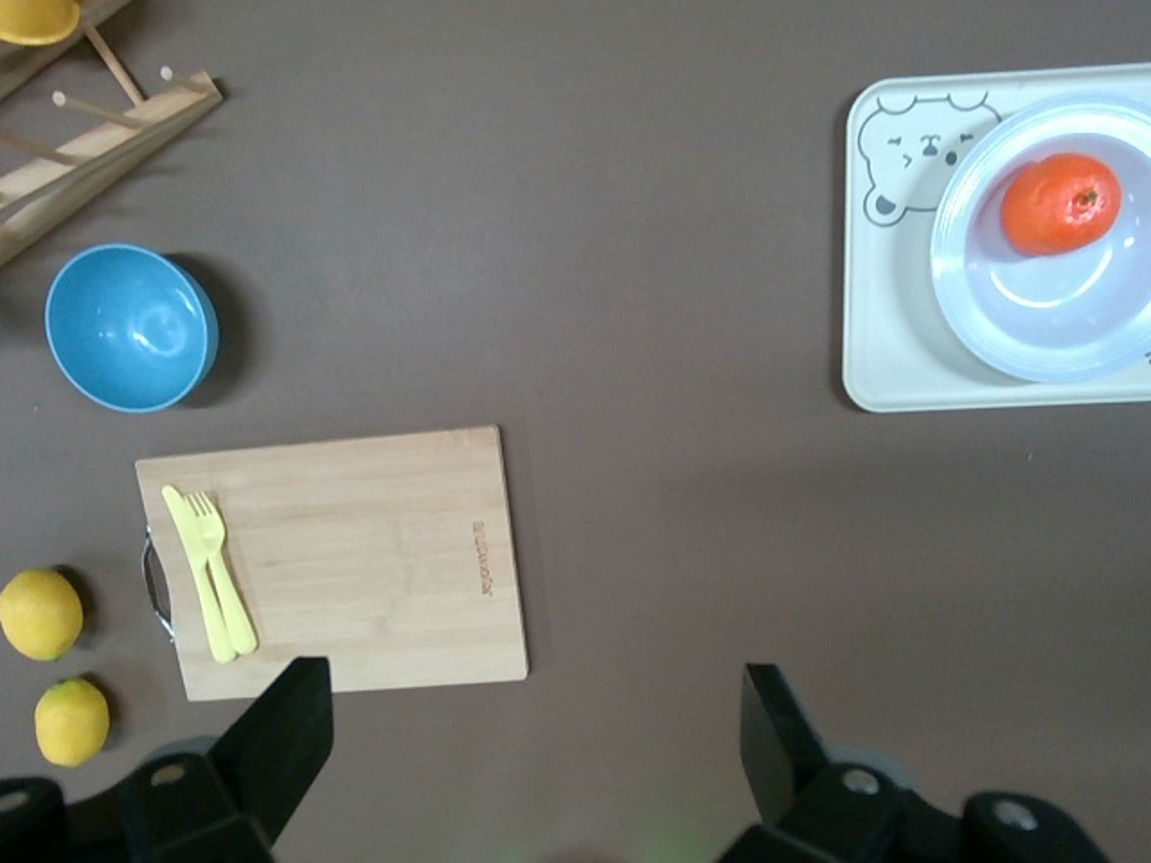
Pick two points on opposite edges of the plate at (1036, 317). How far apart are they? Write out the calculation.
True size ≈ 22.2 cm
Opposite edges: (1040, 103), (1040, 380)
Size in pixels = 380 - 103 = 277 px
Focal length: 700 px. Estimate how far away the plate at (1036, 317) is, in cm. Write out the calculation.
Depth = focal length * true size / size in pixels = 700 * 22.2 / 277 = 56.1 cm
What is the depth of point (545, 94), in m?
0.568
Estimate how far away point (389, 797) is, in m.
0.688
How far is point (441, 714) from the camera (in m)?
0.670
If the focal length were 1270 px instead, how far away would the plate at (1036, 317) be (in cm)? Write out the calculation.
Depth = focal length * true size / size in pixels = 1270 * 22.2 / 277 = 101.8 cm
